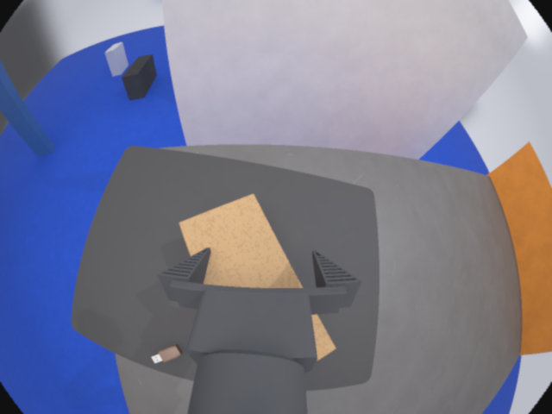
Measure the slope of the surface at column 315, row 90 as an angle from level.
90 deg
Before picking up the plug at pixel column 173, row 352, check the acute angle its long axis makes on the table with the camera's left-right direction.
32 deg
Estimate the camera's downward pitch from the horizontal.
64 deg
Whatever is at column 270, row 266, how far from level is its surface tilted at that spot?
0 deg
